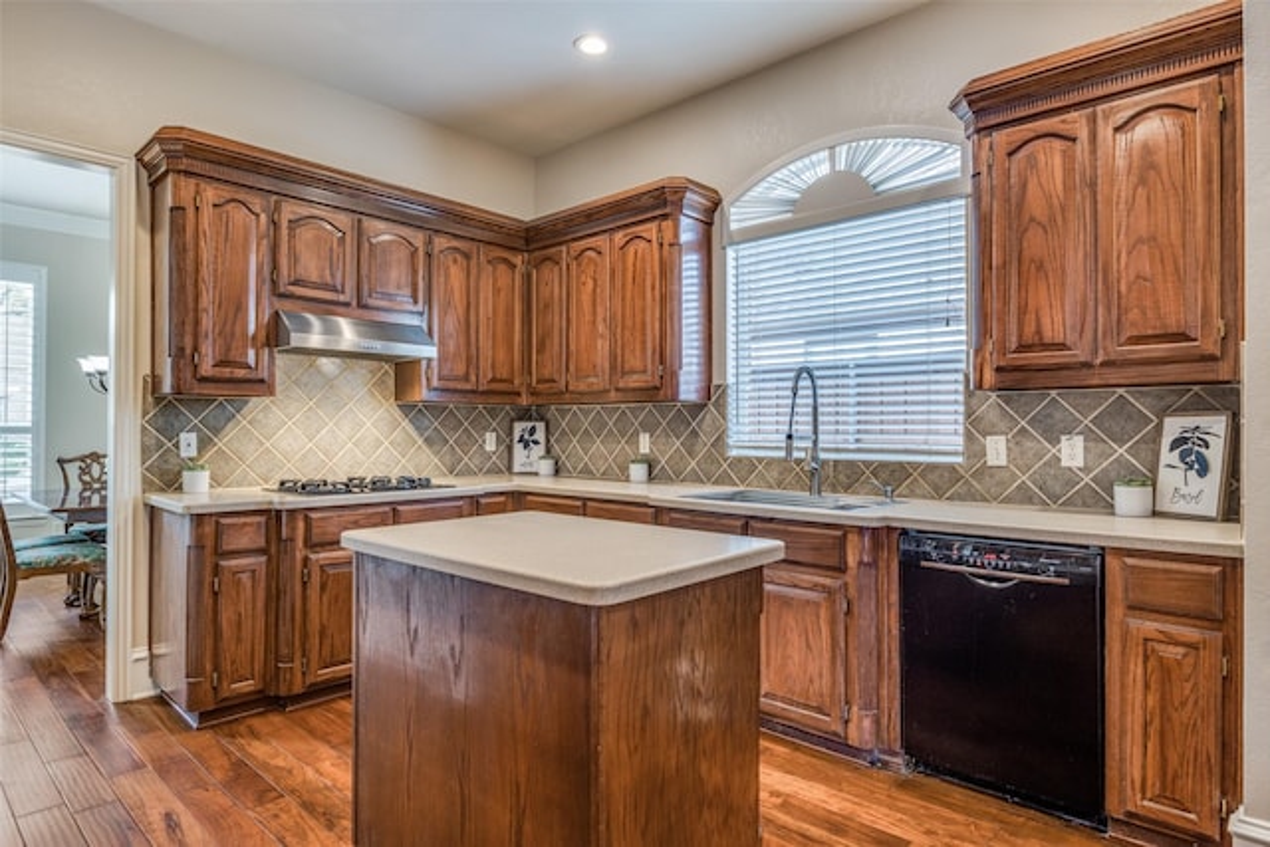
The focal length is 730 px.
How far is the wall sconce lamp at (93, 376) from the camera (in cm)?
532.0
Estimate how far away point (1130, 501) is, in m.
2.46
